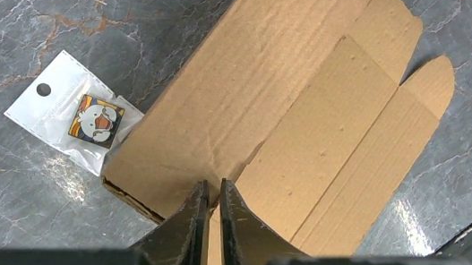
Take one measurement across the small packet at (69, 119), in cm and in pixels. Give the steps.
Real size ≈ 5.1 cm
Opposite edges: (50, 145), (100, 79)
Apparent size = √((100 - 50)² + (145 - 79)²) = 83 px
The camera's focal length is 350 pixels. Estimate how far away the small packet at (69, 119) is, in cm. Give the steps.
Depth = focal length × real size / apparent size = 350 × 5.1 / 83 = 21.5 cm
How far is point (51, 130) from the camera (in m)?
0.213
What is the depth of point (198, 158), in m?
0.148
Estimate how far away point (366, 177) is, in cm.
27.6
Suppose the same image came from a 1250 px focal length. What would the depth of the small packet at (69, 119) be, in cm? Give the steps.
Depth = focal length × real size / apparent size = 1250 × 5.1 / 83 = 76.8 cm
